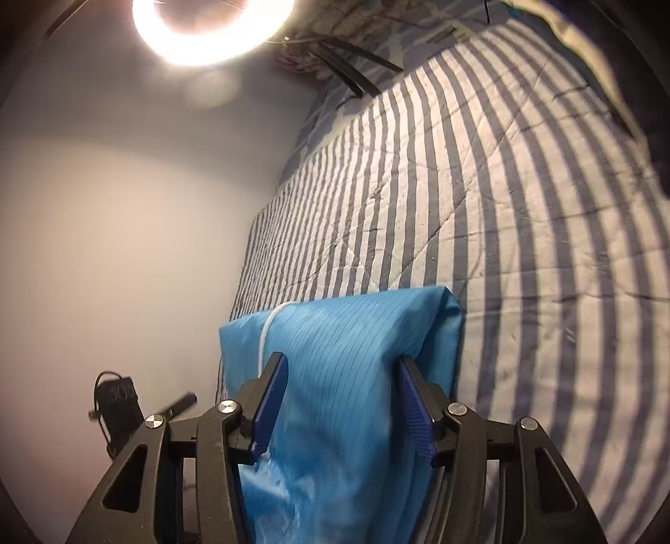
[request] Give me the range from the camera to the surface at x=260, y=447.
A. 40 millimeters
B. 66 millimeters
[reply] B
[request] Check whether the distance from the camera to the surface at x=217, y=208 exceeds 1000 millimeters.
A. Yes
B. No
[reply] B
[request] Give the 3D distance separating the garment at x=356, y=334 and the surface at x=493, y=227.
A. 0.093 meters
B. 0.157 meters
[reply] A
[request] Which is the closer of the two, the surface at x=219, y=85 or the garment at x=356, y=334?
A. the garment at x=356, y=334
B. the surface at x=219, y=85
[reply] A
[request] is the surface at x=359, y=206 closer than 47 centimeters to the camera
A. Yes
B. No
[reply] A
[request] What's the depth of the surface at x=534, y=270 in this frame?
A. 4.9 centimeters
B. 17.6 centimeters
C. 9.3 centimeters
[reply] C
